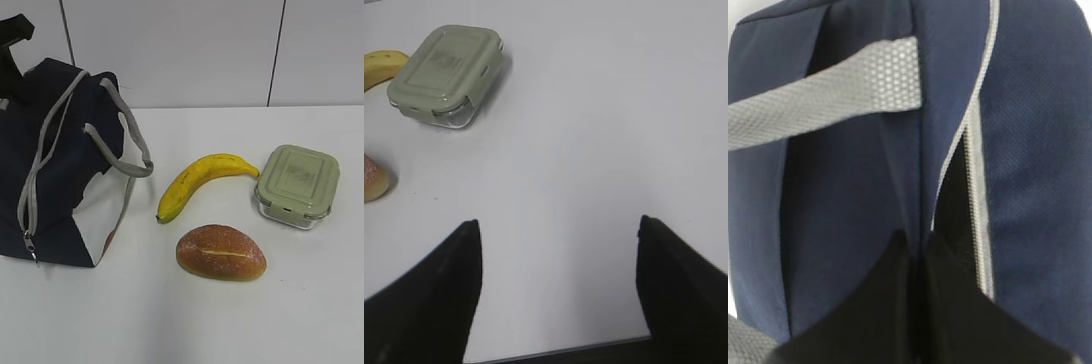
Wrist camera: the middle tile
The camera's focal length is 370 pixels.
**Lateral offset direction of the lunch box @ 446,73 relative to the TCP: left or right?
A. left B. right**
A.

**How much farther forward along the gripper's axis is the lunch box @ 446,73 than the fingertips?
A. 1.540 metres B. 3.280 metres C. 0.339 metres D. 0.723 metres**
C.

